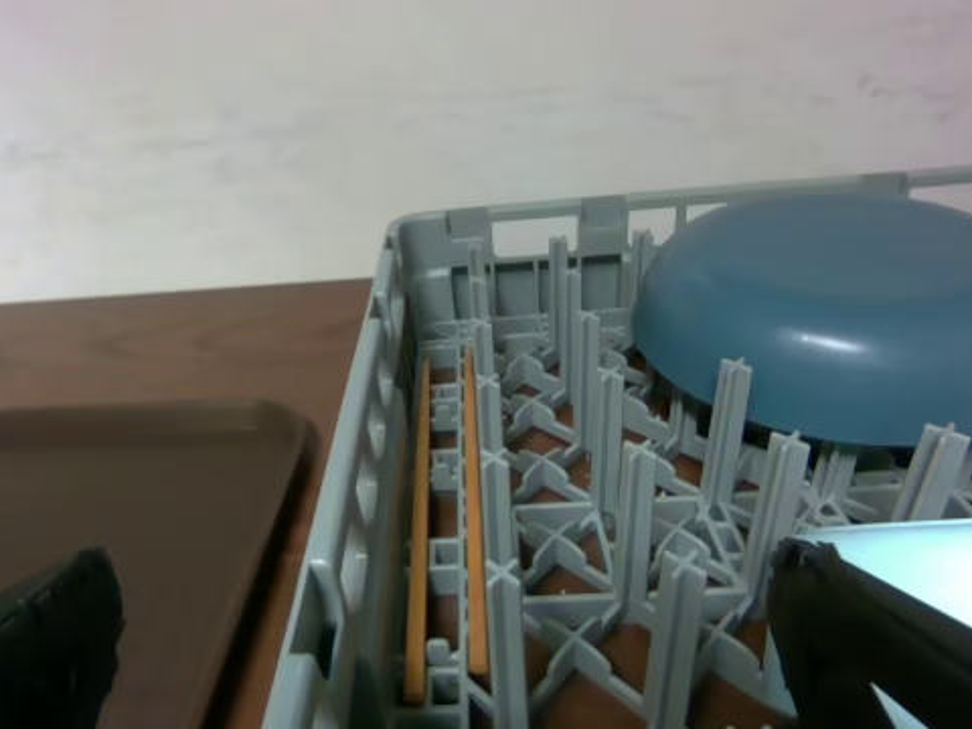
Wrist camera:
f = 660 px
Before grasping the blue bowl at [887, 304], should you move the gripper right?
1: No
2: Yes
2: Yes
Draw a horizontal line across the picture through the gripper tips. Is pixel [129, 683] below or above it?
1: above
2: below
2: below
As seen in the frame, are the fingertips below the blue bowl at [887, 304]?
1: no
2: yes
2: yes
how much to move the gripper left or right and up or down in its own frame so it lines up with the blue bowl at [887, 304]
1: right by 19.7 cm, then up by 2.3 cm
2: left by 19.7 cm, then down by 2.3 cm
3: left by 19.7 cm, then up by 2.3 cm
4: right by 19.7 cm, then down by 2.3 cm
4: right by 19.7 cm, then down by 2.3 cm
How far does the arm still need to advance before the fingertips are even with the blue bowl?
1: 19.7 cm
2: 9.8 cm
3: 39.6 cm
1: 19.7 cm
